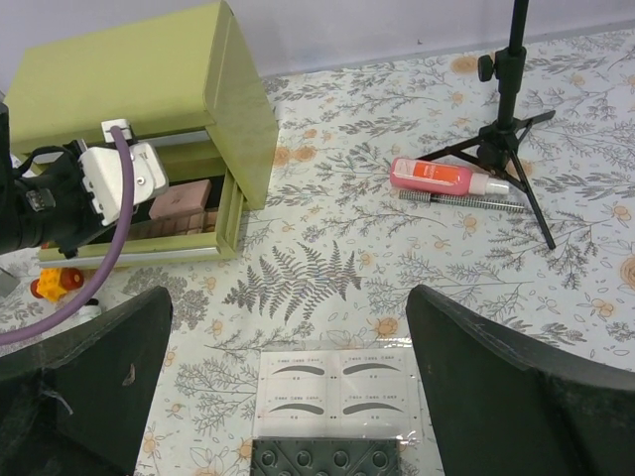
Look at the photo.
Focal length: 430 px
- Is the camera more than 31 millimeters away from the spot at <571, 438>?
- yes
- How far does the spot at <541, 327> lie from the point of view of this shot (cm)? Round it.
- The spot at <541, 327> sits about 39 centimeters away.
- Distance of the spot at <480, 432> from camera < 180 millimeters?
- yes
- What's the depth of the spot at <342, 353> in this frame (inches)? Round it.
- It's 16 inches away.
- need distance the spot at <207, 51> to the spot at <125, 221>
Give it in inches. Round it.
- I get 8 inches.
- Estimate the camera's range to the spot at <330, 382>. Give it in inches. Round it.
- The camera is 16 inches from the spot at <330, 382>.
